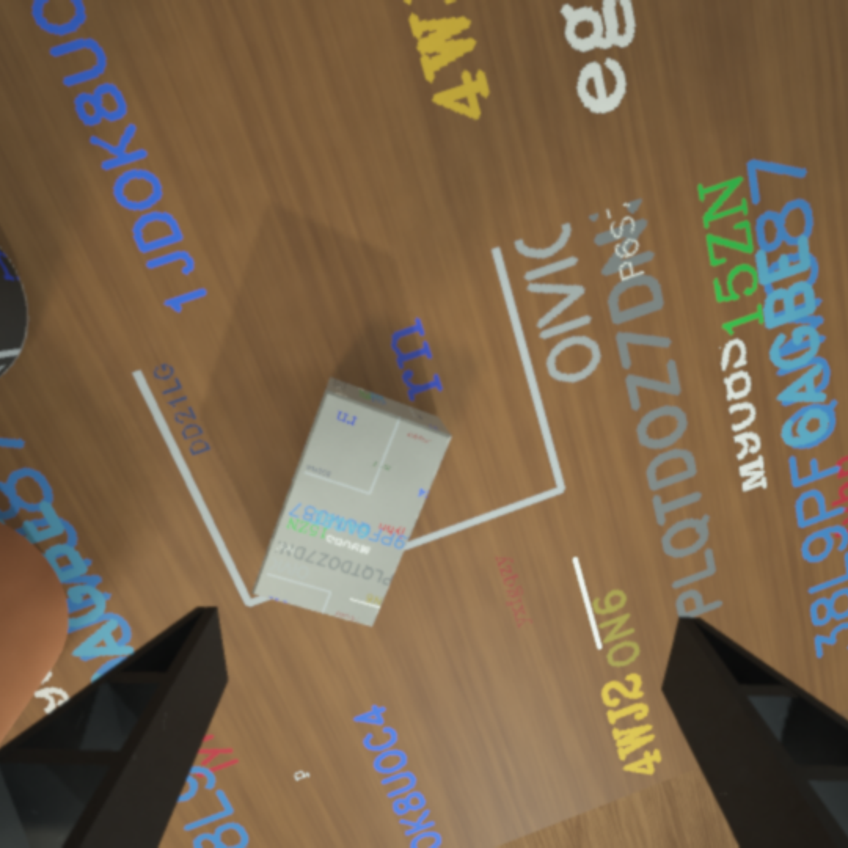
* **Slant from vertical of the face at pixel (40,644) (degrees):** 4
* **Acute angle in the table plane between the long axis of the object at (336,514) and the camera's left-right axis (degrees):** 68
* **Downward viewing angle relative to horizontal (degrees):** 75
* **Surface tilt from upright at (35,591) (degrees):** 5
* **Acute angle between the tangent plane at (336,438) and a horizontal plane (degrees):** 0
